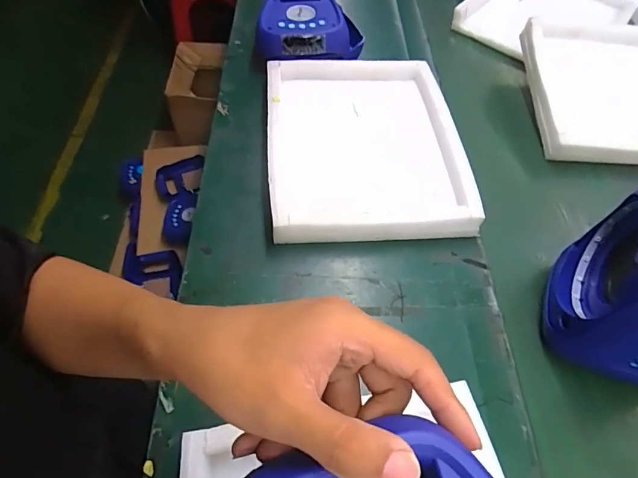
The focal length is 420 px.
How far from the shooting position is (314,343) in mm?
206

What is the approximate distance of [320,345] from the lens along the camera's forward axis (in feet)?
0.673

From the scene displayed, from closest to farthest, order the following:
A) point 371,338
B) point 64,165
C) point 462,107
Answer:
point 371,338 < point 462,107 < point 64,165

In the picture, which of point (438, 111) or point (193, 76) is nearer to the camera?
point (438, 111)

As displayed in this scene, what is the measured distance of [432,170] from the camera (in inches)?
24.29

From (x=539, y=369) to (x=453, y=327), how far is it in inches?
5.55

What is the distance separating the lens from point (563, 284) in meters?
0.527

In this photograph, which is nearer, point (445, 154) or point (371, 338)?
point (371, 338)

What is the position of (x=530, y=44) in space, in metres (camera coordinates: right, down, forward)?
(0.393, -0.362, 0.778)

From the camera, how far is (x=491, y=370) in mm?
491

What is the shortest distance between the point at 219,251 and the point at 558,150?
0.555 meters

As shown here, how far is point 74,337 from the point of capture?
0.296 meters

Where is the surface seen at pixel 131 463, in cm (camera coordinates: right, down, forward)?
(-19.4, 23.4, 44.2)

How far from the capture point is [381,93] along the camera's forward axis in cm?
72.6

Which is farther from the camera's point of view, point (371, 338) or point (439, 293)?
point (439, 293)

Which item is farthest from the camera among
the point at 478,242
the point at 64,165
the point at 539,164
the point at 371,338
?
the point at 64,165

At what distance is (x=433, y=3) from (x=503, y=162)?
0.425 metres

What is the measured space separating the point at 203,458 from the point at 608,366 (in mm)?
439

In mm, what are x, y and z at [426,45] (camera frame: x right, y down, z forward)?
(226, -409, 887)

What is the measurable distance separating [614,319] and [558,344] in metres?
0.094

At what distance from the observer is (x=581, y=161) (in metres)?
0.699

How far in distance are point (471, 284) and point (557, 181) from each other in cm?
31.4

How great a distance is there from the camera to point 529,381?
0.551 m
